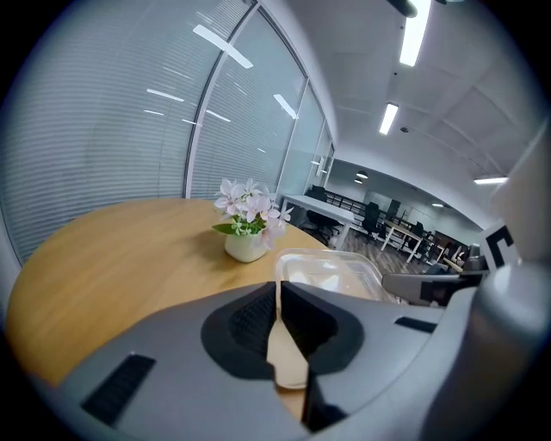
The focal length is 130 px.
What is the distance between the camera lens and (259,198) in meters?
0.299

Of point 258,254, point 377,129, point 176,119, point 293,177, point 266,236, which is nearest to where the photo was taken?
point 266,236

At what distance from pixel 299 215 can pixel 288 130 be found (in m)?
1.607

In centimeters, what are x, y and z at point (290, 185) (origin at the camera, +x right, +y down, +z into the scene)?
(21.8, -51.4, 187.8)

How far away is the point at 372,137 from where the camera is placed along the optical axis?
117.58 inches

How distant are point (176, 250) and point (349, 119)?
15.262 feet

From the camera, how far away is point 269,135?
1.100 m

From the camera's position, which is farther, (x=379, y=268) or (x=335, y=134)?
(x=335, y=134)

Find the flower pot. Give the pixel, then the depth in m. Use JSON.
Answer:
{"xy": [247, 228], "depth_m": 0.253}

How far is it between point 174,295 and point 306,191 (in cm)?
267.8

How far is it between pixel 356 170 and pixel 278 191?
406.1 centimetres

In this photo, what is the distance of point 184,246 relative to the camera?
302 millimetres

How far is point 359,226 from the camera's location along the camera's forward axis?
12.503ft

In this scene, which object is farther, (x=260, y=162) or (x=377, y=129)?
(x=377, y=129)

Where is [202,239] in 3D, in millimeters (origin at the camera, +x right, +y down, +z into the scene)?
(-219, 59, 357)

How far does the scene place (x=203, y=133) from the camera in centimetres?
62.9

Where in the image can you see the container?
[331, 270]

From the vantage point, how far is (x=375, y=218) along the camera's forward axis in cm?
314.4

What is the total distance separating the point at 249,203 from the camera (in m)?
0.288
